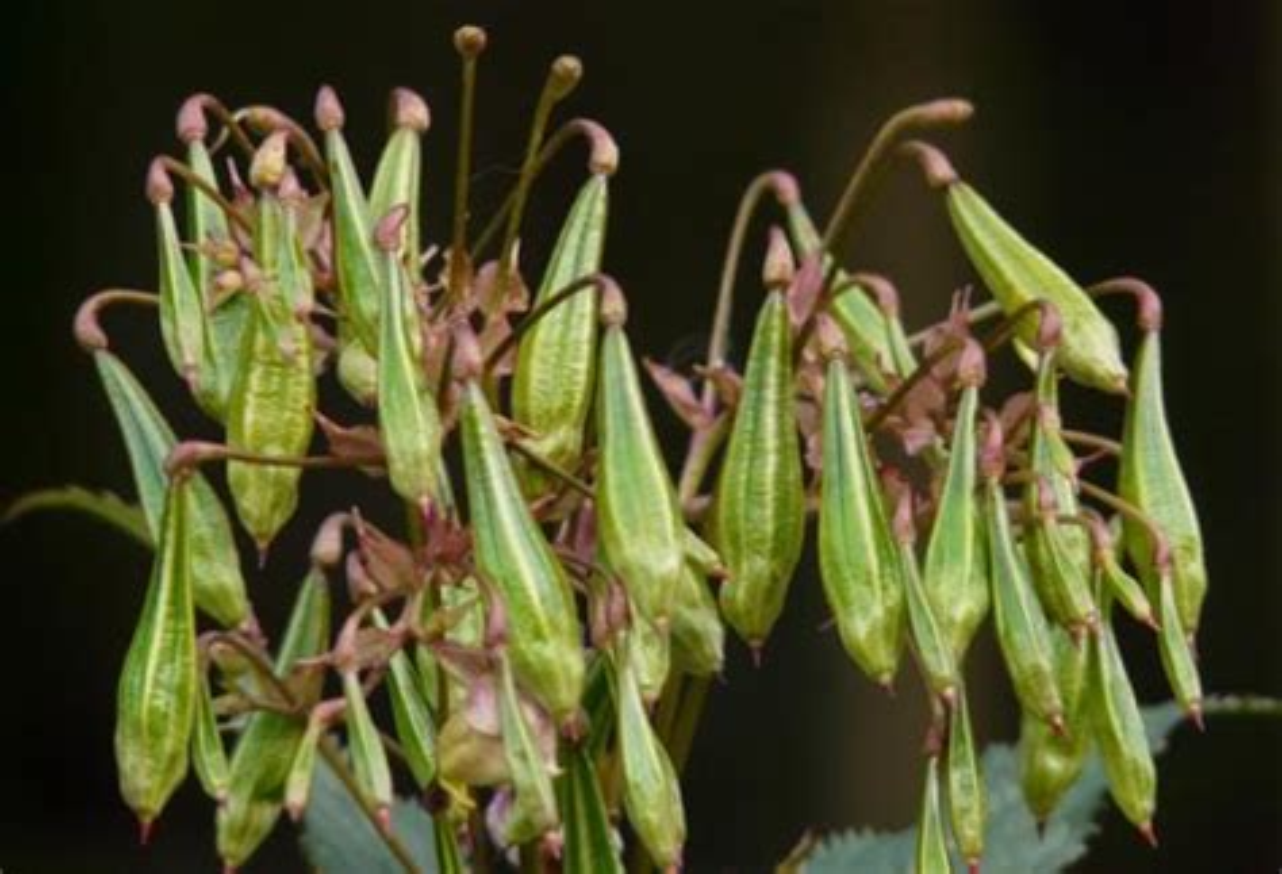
Question: Report the depth value at the green seed pod @ (761, 485). Report lengths in centimetres.
Answer: 29.2

Question: Estimate the distance between the camera and pixel (1031, 561). Report lengths in centimetres.
Answer: 29.7

Question: Is pixel (461, 604) less than 60 centimetres from the camera? Yes or no?
Answer: Yes

Question: Determine the distance from pixel (612, 539) to the green seed pod @ (761, 485). Report lengths in centimetres.
Answer: 1.3

Question: If you stretched a string from pixel (1031, 561) straight to pixel (198, 323), how long would it be? Report lengths in centimetres.
Answer: 6.3

